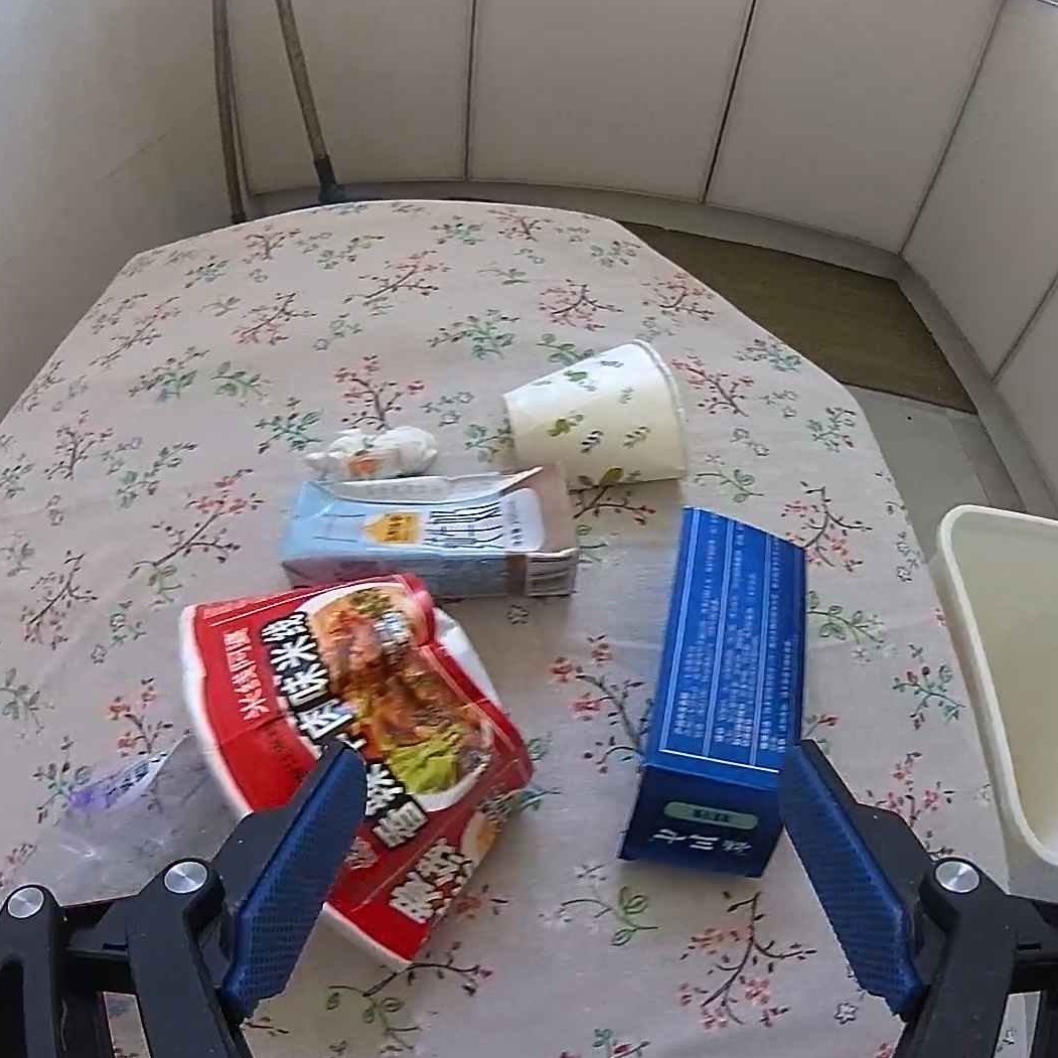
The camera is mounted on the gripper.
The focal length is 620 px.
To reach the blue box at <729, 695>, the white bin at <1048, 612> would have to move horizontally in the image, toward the left.
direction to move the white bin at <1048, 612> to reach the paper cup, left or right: left
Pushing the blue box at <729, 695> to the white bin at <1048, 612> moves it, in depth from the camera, farther
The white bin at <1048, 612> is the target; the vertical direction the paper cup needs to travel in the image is down.
